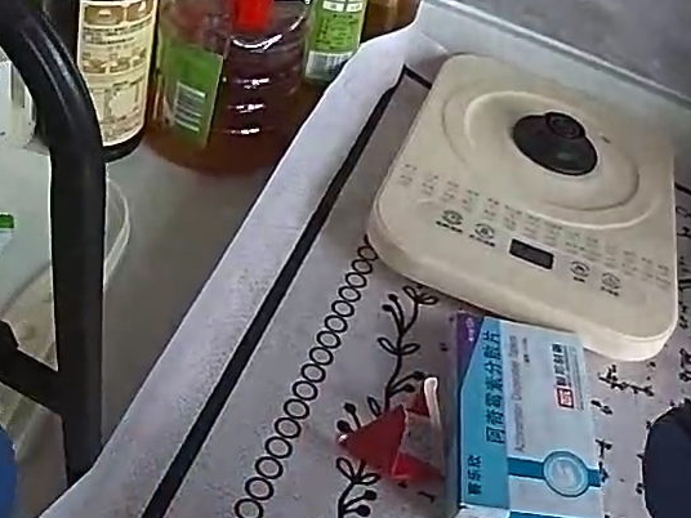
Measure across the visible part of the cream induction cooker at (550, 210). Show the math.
True size ≈ 17.0 cm
Endpoints: (402, 145), (676, 265)
Size in pixels = √((676 - 402)² + (265 - 145)²) = 299 px
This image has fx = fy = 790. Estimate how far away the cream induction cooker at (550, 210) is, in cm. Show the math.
Depth = focal length · true size / size in pixels = 790 · 17.0 / 299 = 44.9 cm
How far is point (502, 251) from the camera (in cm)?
39.1
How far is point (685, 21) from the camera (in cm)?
49.7
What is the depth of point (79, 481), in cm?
24.5
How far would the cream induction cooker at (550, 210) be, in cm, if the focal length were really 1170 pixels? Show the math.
Depth = focal length · true size / size in pixels = 1170 · 17.0 / 299 = 66.5 cm
